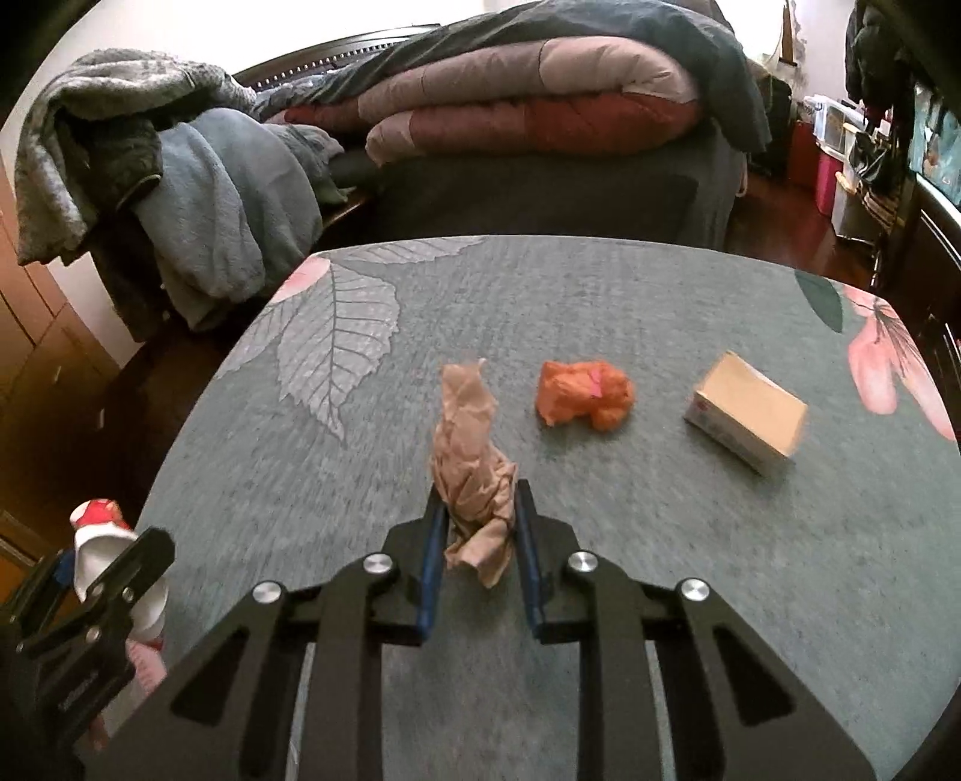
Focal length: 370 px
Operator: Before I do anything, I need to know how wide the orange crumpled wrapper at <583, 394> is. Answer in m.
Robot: About 0.025 meters.
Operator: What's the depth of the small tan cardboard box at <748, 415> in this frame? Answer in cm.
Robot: That's 12.2 centimeters.
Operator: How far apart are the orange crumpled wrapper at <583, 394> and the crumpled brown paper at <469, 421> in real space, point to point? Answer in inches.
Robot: The distance is about 2.3 inches.
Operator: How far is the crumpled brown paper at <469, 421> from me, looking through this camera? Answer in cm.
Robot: 10.5 centimeters.
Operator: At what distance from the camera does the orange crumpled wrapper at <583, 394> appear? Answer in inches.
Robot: 5.7 inches or so.
